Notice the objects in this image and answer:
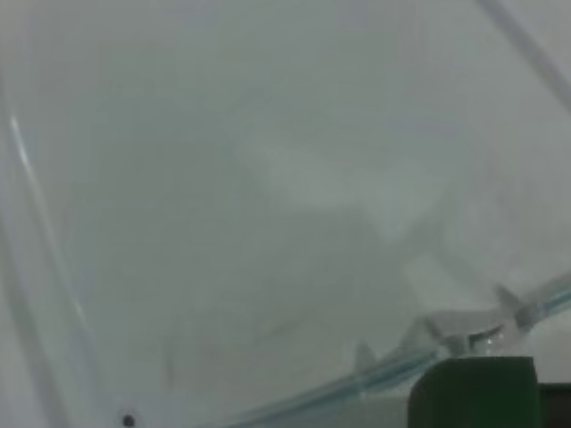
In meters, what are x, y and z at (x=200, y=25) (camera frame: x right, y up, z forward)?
(-0.021, 0.045, 0.277)

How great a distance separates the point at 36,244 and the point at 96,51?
0.049m

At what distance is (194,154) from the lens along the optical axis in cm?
27.0

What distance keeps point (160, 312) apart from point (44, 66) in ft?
0.217

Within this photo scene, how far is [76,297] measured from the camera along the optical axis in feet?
0.860

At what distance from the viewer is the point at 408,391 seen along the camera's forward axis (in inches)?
10.19

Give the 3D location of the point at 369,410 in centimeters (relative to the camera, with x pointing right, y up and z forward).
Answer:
(1.9, -4.4, 25.8)

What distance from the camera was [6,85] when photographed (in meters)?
0.272

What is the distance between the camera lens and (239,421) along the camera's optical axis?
25.7 centimetres

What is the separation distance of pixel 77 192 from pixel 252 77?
0.050 metres

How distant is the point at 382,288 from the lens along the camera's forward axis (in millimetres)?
264

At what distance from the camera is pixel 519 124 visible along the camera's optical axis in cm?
27.3

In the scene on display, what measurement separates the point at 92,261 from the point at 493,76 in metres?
0.103

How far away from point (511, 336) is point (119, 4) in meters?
0.121

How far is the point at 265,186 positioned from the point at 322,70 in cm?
3.1

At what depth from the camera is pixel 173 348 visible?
0.854ft

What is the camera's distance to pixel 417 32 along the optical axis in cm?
27.7

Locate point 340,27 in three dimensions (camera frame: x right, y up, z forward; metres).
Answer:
(0.013, 0.044, 0.277)
